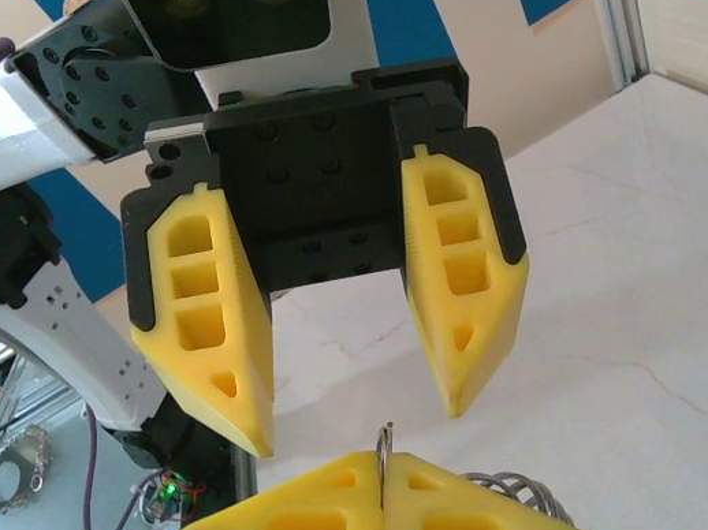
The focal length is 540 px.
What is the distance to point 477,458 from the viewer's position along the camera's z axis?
484mm

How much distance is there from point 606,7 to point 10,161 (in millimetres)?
772

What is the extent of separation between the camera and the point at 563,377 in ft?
1.627

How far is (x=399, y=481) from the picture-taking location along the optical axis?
77 mm

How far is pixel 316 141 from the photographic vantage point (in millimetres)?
155

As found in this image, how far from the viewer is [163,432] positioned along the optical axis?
0.565 metres

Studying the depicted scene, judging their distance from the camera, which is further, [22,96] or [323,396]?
[323,396]

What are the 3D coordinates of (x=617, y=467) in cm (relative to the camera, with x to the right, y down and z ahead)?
(21.2, 16.4, 41.5)

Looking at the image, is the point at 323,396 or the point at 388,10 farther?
the point at 388,10

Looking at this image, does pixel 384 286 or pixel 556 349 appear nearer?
pixel 556 349

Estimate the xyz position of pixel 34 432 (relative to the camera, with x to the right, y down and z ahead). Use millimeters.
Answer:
(-534, 281, 905)

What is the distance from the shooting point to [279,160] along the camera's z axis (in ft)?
0.517

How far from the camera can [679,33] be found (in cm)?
68.4

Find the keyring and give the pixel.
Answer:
(384, 439)

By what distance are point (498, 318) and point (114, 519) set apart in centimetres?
72.6

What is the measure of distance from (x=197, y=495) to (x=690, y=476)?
502mm

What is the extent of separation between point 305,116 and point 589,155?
0.652m

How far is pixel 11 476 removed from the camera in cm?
85.4
